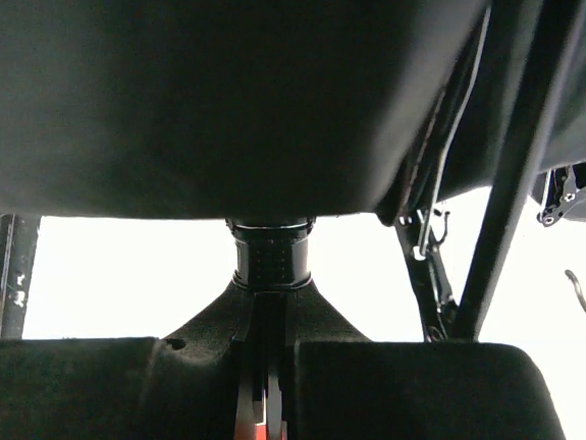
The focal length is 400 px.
how far is it pixel (94, 329) to pixel (400, 285)
[millimetres] Leave out the unit.
240

Looking at this photo, what's the depth of pixel (94, 329)? [millimetres] Leave out the unit.
308

Taking 550 millimetres as the threshold, is pixel (400, 285) beyond it from the camera?
no

What's the distance to pixel (209, 283) from the camera position? [millimetres] Leave out the unit.
303

Quick one: depth of pixel (545, 328)? [millimetres] Leave out the unit.
338

How far away does pixel (389, 289) sit from the point where this was shot? [millimetres] Leave out the unit.
316

